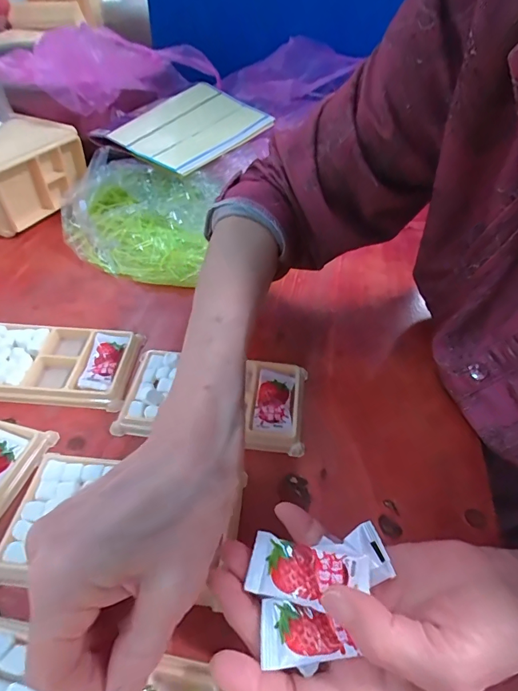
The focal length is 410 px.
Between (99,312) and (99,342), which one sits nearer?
(99,342)

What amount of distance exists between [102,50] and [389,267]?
41.8 centimetres

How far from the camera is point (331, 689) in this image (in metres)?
0.173

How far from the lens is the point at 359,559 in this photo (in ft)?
0.622

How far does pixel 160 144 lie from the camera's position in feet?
1.593

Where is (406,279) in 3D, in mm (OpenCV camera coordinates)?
(159, -72, 441)

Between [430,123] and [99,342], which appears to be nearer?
[430,123]

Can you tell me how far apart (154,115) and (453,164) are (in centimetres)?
42.3

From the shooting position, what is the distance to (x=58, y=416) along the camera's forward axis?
0.304 metres

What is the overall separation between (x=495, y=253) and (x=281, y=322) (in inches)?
7.18

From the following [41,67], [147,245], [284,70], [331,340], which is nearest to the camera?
[331,340]

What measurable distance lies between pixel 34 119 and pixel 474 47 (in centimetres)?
51.7

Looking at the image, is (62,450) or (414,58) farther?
(62,450)

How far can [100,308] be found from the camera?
1.291 ft

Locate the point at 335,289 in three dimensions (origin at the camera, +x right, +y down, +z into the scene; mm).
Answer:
(81, -59, 430)

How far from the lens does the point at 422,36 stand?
21.2 cm

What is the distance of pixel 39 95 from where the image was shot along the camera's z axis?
512mm

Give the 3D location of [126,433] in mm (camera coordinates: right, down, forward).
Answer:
(-95, 63, 292)

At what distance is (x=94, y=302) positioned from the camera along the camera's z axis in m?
0.396

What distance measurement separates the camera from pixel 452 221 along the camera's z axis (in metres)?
0.275

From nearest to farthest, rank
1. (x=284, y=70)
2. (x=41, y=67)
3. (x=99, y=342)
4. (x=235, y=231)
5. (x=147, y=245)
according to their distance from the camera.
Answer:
(x=235, y=231)
(x=99, y=342)
(x=147, y=245)
(x=41, y=67)
(x=284, y=70)

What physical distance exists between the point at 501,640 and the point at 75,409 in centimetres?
28.6

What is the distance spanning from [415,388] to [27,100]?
573 mm
